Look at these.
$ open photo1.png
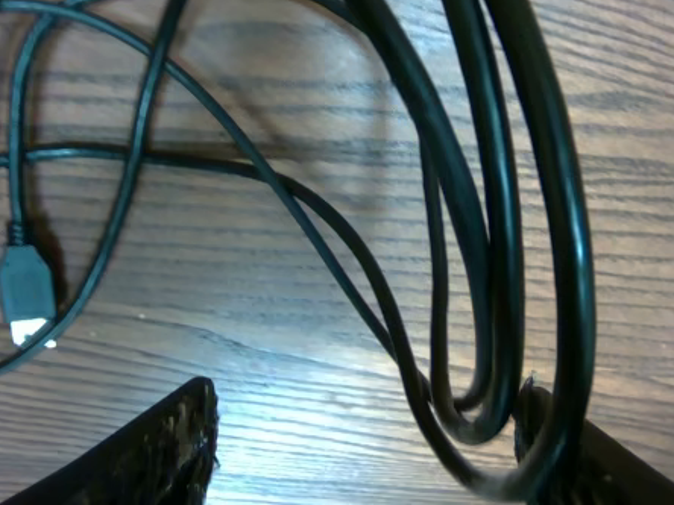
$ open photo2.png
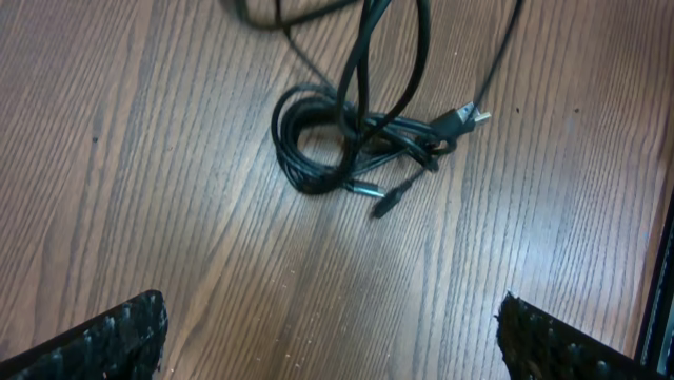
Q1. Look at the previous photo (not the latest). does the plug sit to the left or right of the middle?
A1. left

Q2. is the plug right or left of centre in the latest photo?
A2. right

